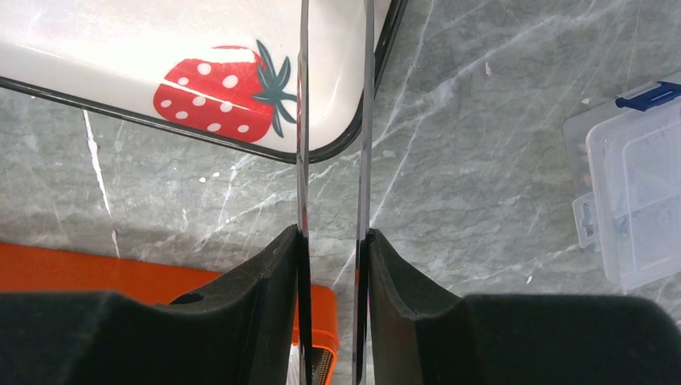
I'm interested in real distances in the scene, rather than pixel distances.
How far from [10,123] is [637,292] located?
51.4 cm

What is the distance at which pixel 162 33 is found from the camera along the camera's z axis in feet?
0.66

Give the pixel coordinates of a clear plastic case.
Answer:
[634, 192]

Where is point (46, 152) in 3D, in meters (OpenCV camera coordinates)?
(-0.200, -0.025, 0.229)

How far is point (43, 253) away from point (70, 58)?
14.5 cm

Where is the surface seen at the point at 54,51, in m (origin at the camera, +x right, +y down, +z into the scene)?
(-0.171, -0.081, 0.201)

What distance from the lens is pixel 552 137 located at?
0.25 metres

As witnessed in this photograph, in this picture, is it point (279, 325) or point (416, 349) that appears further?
point (279, 325)

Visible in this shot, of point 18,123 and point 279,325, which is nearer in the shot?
point 279,325

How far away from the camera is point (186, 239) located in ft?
0.86

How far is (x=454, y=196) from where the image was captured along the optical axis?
26.4 cm

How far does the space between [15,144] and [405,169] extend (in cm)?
26.1

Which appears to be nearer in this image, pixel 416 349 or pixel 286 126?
pixel 416 349

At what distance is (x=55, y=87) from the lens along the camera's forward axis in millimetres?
200

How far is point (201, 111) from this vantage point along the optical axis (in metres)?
0.22

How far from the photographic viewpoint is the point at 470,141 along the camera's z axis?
247mm

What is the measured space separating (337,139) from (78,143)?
0.565 ft

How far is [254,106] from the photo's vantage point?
0.733 feet
